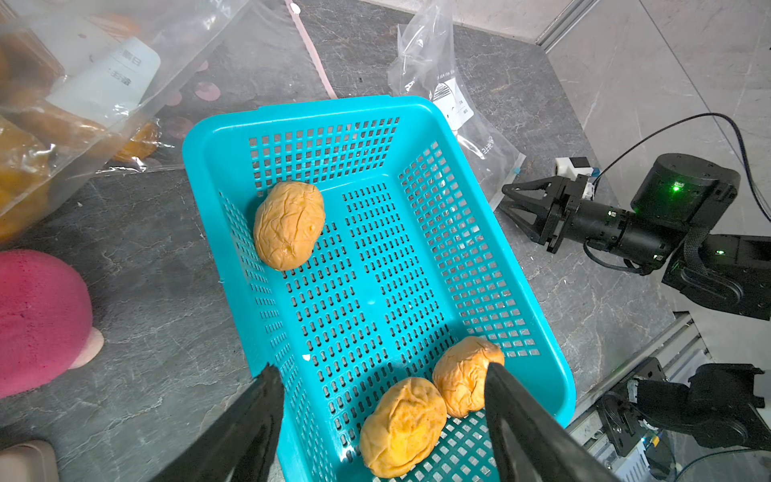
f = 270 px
- What vertical correction in the tool frame aligns the tool tip with the smooth brown potato located at (x=405, y=424)?
- Down: 16.3 cm
- Please report the left/right offset of the teal basket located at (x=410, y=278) from the gripper.
- Right: 3.4 cm
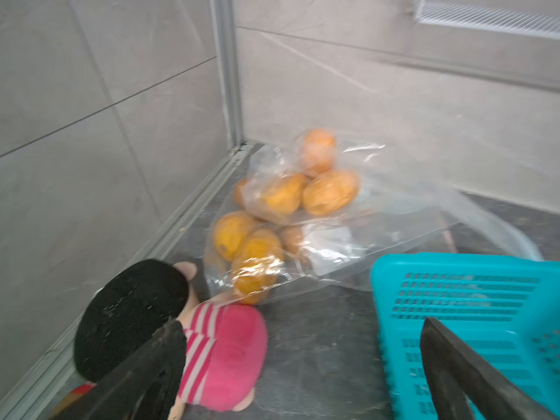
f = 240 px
- Please report the left/right offset of the teal basket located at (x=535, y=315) from the gripper.
- Right: 29.2 cm
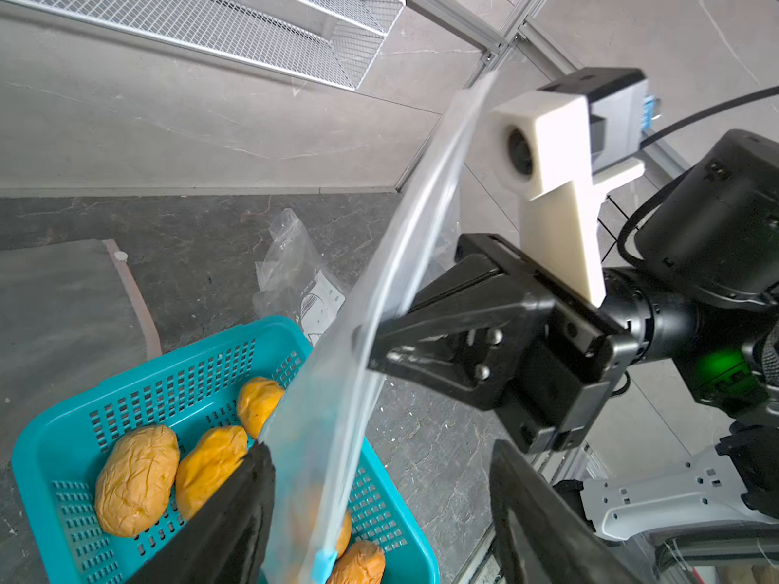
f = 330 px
- Please report the left/right offset of the teal plastic basket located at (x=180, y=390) from the gripper.
- Left: 22.8 cm
